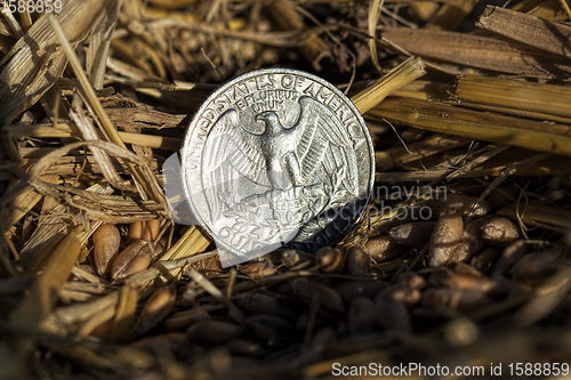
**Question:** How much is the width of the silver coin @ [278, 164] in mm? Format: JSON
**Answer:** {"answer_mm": 24}

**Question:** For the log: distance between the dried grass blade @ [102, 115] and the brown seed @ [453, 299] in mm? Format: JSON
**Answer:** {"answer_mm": 45}

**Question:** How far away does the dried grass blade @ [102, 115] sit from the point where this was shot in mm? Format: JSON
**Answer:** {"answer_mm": 81}

